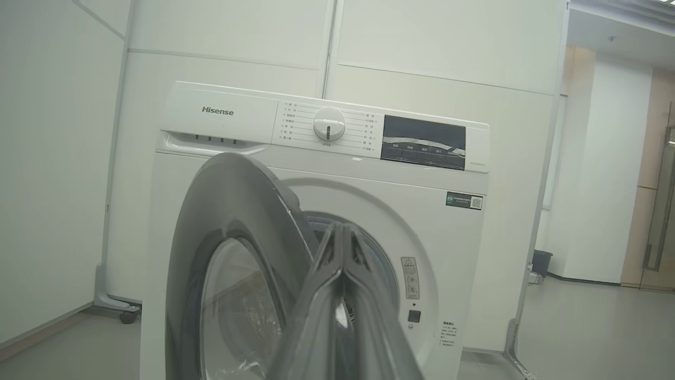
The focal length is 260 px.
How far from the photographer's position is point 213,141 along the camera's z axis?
0.344 metres

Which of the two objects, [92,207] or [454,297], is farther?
[92,207]

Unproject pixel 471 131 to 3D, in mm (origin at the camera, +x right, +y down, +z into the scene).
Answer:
(202, -78, 389)

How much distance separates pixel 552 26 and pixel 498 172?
1.655ft

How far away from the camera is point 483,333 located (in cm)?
89.5

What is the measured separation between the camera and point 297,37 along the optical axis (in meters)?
0.780

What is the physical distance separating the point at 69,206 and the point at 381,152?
960 millimetres

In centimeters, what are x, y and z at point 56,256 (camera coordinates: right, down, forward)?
(-84.0, 21.8, 71.9)

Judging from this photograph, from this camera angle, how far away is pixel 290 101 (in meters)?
0.357

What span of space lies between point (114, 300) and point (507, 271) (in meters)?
1.326

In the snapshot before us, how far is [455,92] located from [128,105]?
1061mm

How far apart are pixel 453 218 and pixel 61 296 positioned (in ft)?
3.698

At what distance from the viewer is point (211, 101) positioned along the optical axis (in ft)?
1.121

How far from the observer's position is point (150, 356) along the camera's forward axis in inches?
14.51

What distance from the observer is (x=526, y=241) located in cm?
85.2

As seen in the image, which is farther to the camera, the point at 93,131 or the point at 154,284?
the point at 93,131

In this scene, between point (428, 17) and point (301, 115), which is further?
point (428, 17)

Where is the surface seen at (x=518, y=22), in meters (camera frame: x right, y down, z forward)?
(0.556, -0.496, 0.770)

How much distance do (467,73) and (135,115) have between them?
1075 mm

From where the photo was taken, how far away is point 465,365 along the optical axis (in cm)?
89.4

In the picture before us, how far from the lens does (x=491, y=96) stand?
30.50 inches
